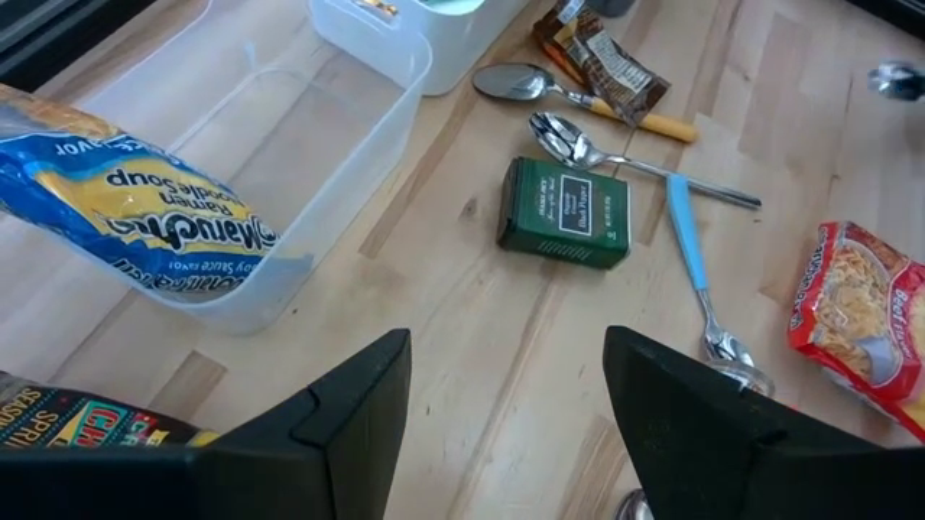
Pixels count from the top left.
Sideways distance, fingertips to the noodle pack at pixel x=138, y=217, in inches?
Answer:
Should be 5.6 inches to the left.
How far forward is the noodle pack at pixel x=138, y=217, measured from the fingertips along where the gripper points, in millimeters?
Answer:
It's 85 millimeters.
